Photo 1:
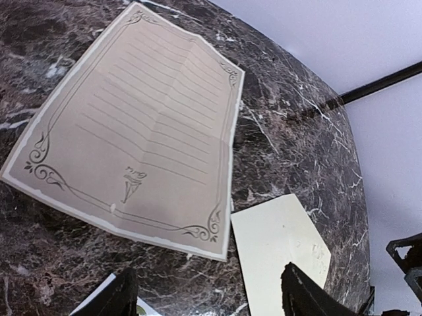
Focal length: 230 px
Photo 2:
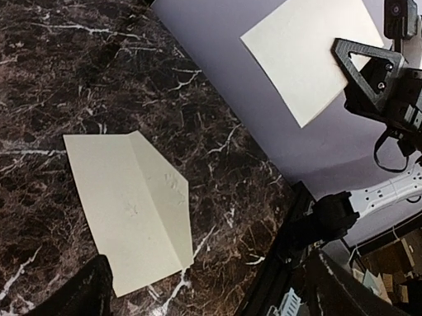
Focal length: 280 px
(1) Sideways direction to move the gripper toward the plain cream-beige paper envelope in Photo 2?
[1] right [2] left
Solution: [2]
